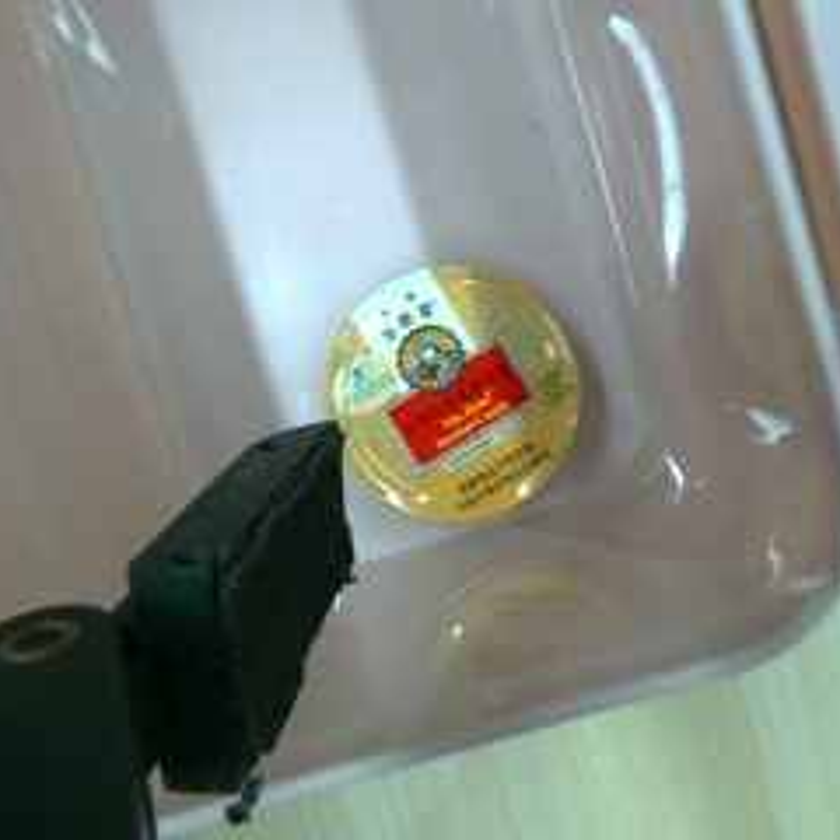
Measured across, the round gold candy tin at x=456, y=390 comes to 7 cm.
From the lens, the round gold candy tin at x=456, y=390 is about 21 cm away.
